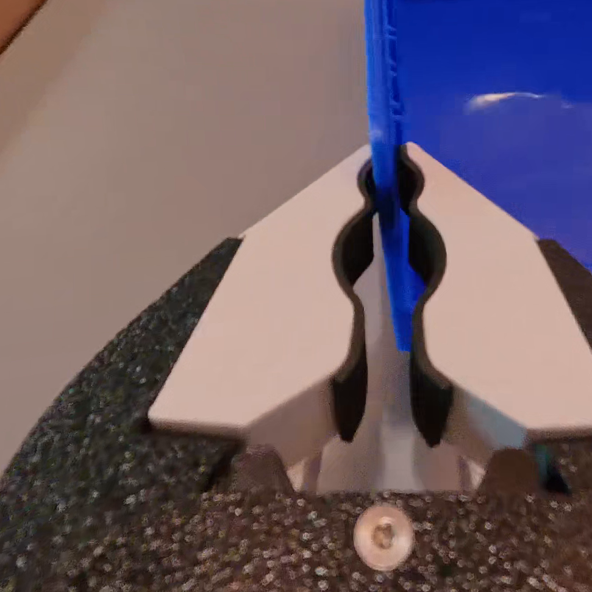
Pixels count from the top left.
farthest of pixel (522,385) and pixel (383,356) = pixel (383,356)
pixel (400,296) camera range (inches) = 6
Euclidean pixel (522,385)–pixel (400,296) (inches) = 3
nearer item, pixel (484,392) vs pixel (404,414) = pixel (484,392)
